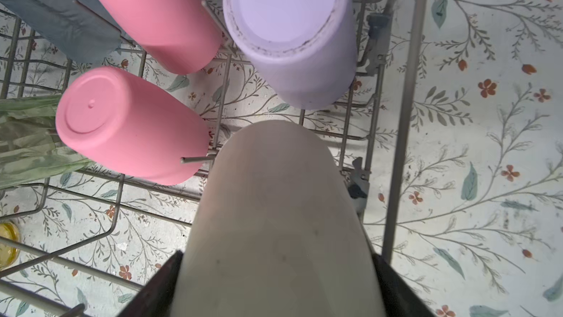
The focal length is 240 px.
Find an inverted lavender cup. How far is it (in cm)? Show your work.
Location: (289, 12)
Edges: (225, 26), (352, 11)
Size in the image = √((352 − 225)² + (26 − 11)²) = 128 px
Real size ≈ 5.9 cm
Depth = focal length × real size / size in the image = 240 × 5.9 / 128 = 11.1 cm
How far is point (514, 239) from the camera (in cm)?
22.5
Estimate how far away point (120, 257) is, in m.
0.308
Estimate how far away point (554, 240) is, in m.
0.218
